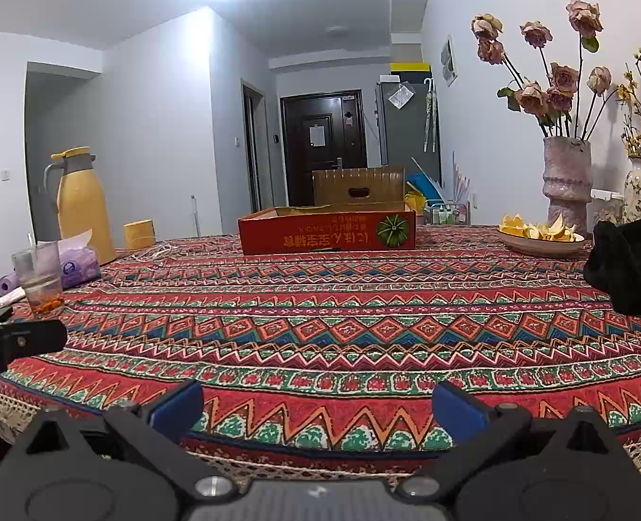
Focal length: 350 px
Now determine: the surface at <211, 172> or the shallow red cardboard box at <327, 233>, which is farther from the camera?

surface at <211, 172>

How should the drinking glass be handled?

Gently and upright, to avoid spilling

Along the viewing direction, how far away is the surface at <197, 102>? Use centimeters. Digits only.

284

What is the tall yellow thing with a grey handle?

A thermos jug

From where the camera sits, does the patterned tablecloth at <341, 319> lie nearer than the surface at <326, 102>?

yes

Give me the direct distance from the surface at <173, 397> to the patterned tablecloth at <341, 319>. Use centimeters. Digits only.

25

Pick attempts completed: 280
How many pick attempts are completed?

280 pick attempts

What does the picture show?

A robot gripper faces a table with a red patterned cloth, holding a cardboard box, a jug, a glass, a dish and vases of flowers in a white-walled room.

